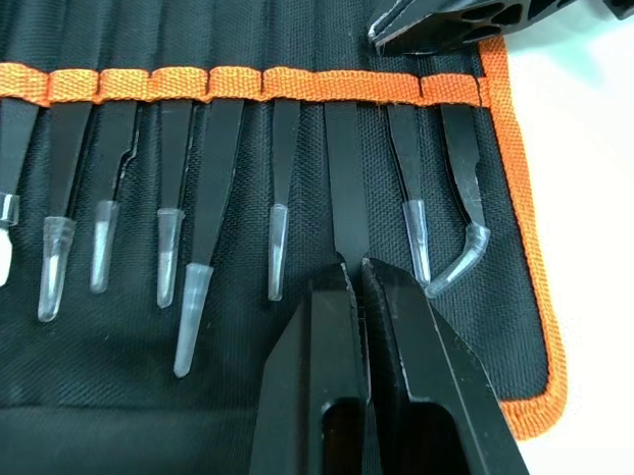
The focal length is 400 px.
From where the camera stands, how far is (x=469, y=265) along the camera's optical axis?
10.8cm

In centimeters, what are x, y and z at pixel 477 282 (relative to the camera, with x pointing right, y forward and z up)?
(4.3, 10.7, -1.2)

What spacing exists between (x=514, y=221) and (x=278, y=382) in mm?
85

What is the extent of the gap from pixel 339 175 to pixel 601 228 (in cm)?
7.8

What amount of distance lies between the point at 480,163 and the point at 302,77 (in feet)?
0.192

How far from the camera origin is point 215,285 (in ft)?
0.331

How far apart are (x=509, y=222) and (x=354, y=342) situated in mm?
71

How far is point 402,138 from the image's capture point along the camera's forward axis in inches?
4.65

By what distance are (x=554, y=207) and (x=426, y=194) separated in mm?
38

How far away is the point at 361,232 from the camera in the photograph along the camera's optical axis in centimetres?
10.7

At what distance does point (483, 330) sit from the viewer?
0.103 metres

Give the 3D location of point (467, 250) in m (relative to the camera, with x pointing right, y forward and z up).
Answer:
(0.041, 0.109, -0.003)

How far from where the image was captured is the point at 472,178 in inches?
4.51

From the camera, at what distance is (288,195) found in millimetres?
110

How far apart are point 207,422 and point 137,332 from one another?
1.06 inches

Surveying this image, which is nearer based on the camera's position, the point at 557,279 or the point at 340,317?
the point at 340,317

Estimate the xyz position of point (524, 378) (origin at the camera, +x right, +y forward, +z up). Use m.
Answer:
(0.052, 0.100, -0.036)

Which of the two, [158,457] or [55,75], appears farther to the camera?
[55,75]

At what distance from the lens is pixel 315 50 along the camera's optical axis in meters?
0.124

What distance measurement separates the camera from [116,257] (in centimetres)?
10.1
